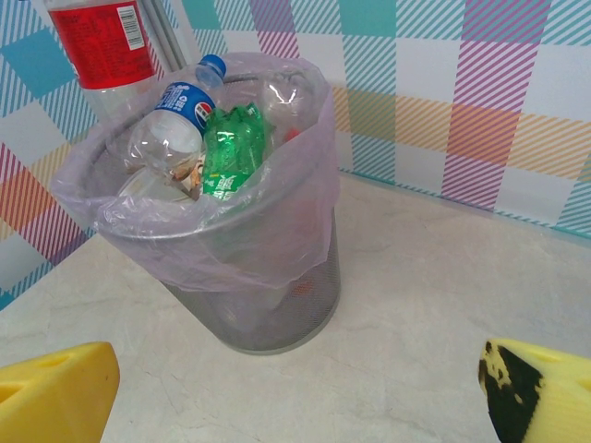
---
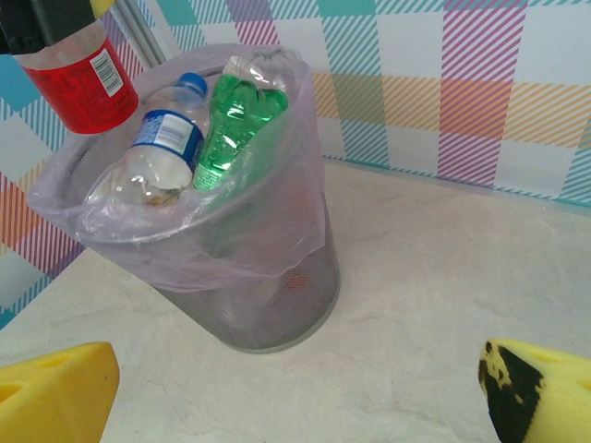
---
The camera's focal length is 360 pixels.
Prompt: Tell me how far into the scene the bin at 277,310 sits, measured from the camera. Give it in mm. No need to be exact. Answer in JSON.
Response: {"estimate_mm": 401}

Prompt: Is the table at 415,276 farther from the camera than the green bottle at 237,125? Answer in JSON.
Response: {"estimate": true}

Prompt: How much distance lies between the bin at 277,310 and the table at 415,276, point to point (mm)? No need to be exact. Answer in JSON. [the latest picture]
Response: {"estimate_mm": 208}

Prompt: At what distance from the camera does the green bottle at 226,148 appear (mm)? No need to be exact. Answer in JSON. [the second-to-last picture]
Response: {"estimate_mm": 341}

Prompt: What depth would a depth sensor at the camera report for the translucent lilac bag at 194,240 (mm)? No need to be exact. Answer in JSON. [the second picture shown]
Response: {"estimate_mm": 269}

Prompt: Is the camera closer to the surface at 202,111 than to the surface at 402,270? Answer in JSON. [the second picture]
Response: {"estimate": true}

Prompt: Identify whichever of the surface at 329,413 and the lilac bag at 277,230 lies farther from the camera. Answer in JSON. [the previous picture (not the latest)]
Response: {"estimate": "surface at 329,413"}

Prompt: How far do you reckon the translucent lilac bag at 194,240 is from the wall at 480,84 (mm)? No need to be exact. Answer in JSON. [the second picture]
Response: {"estimate_mm": 428}

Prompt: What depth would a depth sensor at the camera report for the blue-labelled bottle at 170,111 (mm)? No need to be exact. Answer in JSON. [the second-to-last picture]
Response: {"estimate_mm": 340}

